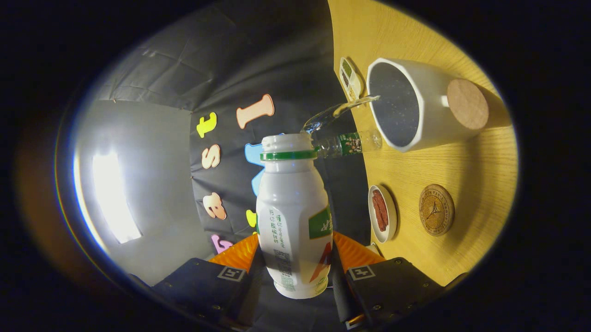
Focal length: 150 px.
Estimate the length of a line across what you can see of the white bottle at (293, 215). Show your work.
Actual size ≈ 4.7 cm
Opposite edges: (257, 218), (330, 213)
Apparent size = sqrt((330 - 257)^2 + (218 - 213)^2) = 73 px
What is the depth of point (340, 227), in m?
0.75
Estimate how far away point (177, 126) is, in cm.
92.5
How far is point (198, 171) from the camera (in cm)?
98.6
